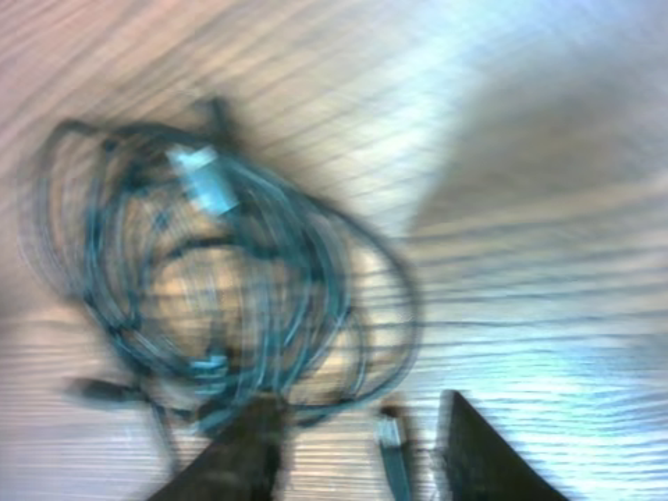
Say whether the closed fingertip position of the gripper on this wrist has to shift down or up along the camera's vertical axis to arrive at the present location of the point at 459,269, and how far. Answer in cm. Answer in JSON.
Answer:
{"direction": "up", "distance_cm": 2.8}

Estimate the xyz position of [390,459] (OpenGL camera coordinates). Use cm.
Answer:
(2.6, -9.4, -20.0)

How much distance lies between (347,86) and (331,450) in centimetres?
16.2

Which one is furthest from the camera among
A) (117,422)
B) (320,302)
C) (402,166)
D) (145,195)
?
(117,422)

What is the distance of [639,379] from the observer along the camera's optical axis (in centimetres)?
14.7

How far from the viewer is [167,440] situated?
260 millimetres

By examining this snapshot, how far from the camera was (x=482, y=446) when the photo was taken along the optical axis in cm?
6.8

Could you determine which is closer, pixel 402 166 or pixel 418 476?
pixel 402 166

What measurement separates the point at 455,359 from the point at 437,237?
1.97 inches

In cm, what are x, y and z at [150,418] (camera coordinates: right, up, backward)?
(-10.1, -9.4, -26.0)

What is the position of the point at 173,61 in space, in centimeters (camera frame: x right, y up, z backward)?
(-6.3, 7.5, -18.3)

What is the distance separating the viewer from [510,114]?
139 mm

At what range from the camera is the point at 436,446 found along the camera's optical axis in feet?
0.622

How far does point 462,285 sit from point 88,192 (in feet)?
0.591

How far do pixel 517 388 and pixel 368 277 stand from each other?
2.80 inches

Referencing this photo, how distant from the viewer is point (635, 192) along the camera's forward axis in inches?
5.17

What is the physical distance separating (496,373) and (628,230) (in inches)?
2.77

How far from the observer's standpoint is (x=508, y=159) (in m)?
0.143

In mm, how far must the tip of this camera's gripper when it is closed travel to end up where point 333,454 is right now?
135

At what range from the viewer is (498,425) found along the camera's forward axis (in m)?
0.175

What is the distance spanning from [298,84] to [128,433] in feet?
0.741

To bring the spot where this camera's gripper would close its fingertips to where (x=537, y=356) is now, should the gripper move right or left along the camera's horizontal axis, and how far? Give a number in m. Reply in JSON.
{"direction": "right", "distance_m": 0.068}

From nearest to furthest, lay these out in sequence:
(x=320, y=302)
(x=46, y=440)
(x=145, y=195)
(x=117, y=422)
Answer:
(x=320, y=302) → (x=145, y=195) → (x=117, y=422) → (x=46, y=440)

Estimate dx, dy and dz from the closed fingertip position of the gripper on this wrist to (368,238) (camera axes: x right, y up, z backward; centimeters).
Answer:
(0.6, 3.9, -7.8)

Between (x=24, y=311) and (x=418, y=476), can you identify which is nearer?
(x=418, y=476)

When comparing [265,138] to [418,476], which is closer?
[265,138]

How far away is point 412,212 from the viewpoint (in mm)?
162
